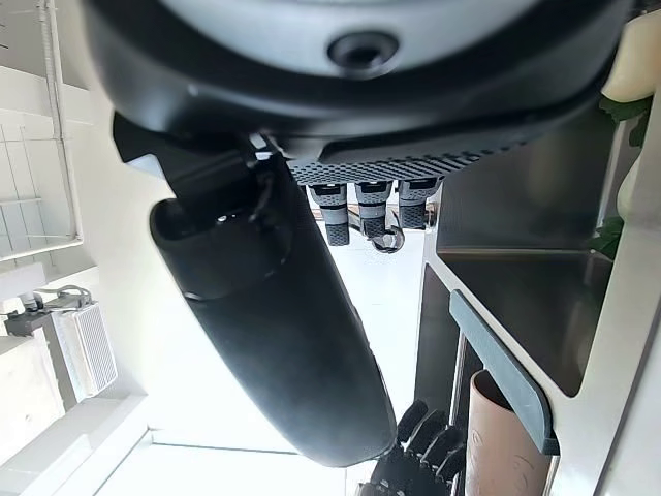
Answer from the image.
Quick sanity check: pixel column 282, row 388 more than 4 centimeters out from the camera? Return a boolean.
True
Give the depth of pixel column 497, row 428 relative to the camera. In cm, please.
23.4 centimeters.
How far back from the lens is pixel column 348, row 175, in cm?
9.4 centimeters.
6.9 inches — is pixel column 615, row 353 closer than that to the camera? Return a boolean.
True
